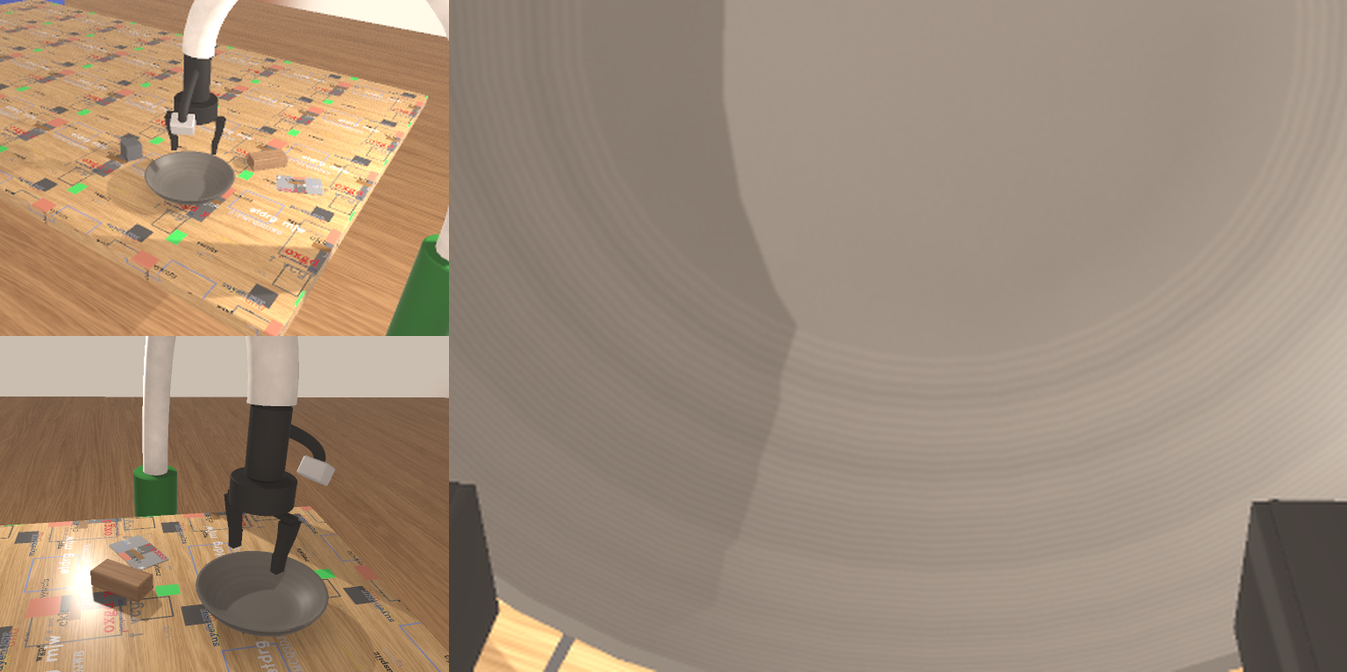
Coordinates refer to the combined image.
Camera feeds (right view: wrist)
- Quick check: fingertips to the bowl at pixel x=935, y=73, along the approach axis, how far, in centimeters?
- Estimated 7.3 centimeters.
